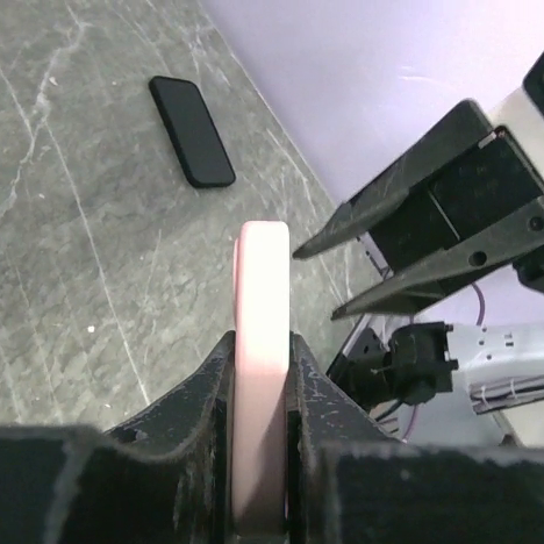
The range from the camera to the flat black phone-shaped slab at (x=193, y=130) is 62.8 cm.
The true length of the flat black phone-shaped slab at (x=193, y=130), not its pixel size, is 15.3 cm.
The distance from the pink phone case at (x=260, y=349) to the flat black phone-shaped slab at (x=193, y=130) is 57.1 cm.
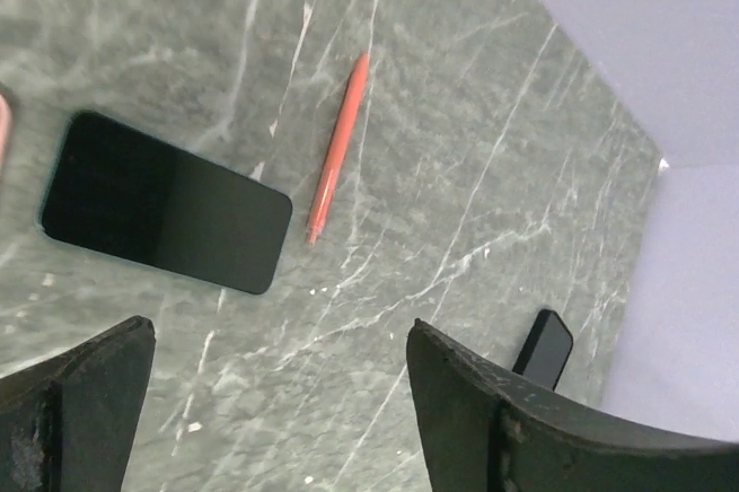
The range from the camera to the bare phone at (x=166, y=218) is 27.7 cm.
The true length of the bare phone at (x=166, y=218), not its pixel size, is 14.2 cm.
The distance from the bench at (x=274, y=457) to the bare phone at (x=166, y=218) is 18.9 cm.
